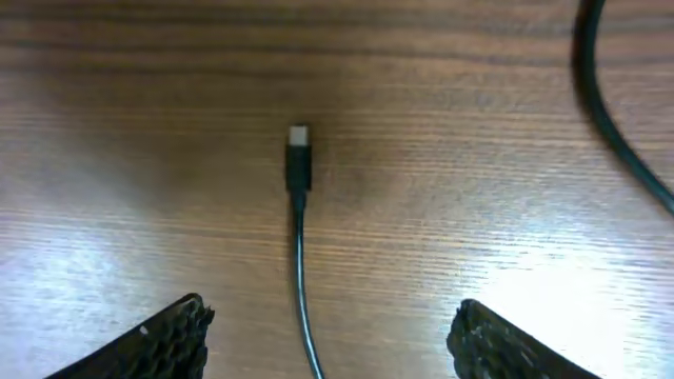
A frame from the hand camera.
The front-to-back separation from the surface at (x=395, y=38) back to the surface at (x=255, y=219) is 1.0 inches.
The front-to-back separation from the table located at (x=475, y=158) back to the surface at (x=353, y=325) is 1.0 inches.
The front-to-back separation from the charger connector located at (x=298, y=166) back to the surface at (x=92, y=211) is 0.9 inches.
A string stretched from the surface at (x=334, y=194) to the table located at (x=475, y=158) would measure 2.3 inches.
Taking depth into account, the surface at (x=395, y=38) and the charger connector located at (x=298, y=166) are 2.4 inches apart.
